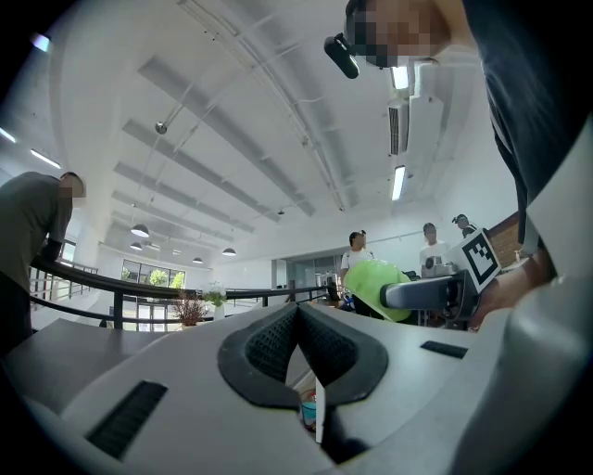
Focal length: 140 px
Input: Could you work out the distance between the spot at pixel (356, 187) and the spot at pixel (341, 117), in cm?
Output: 211.3
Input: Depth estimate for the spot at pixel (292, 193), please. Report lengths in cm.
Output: 394.7
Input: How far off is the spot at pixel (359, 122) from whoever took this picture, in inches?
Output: 75.7
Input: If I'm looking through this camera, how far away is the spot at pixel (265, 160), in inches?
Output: 113.8
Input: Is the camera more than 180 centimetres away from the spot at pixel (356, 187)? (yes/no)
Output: Yes
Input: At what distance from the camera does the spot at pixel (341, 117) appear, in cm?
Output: 187.5
